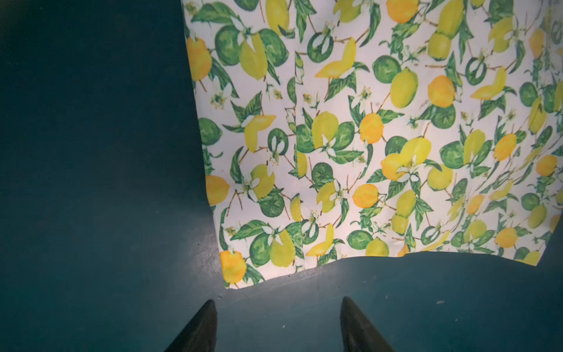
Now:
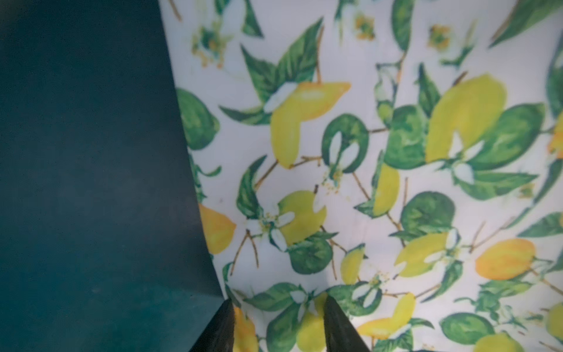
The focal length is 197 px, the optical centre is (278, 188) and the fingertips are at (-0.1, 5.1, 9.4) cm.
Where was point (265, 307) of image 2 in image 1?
[247, 234]
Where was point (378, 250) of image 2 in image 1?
[306, 196]
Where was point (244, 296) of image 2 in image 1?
[234, 231]
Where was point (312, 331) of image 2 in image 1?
[280, 254]
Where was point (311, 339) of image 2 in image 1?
[280, 259]
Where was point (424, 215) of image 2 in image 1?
[321, 174]
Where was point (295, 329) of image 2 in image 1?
[267, 249]
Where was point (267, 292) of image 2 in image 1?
[247, 224]
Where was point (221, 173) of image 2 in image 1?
[222, 155]
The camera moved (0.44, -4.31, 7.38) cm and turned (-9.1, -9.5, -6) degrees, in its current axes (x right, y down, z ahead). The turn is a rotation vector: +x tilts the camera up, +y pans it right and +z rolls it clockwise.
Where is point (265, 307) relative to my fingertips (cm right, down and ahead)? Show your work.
In image 1: (247, 234)
Lens distortion: small
Without the rotation = (247, 234) rotated by (9.1, 9.5, 6) degrees = (277, 200)
Disparity in y = 200 - 307 = -107 px
Pixels from centre = 200 - 188 = 12 px
Depth = (focal length × move down - pixels from centre × move ahead) / disparity = (197 × (-4.31) - 12 × 7.38) / (-107) = (-849.07 - 88.56) / (-107) = -937.63 / (-107) = 8.8 cm
Right of the camera ≈ -0.6 cm
Down from the camera ≈ 4.9 cm
Offset = (right, down, depth) - fingertips = (-0.6, 4.9, 8.8) - (-0.1, 5.1, 9.4) = (-0.5, -0.2, -0.6) cm
If I closed now, would that point be between the fingertips? yes
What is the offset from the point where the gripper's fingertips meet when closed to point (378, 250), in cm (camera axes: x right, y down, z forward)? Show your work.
In image 1: (306, 196)
Lens distortion: small
Without the rotation = (306, 196) rotated by (9.1, 9.5, 6) degrees = (341, 169)
Disparity in y = 169 - 250 = -81 px
Pixels from centre = 169 - 188 = -19 px
Depth = (focal length × move down - pixels from centre × move ahead) / disparity = (197 × (-4.31) - (-19) × 7.38) / (-81) = (-849.07 - (-140.22)) / (-81) = -708.85 / (-81) = 8.8 cm
Right of the camera ≈ 4.5 cm
Down from the camera ≈ 2.5 cm
Offset = (right, down, depth) - fingertips = (4.5, 2.5, 8.8) - (-0.1, 5.1, 9.4) = (4.6, -2.6, -0.6) cm
If I closed now, would that point be between the fingertips? no
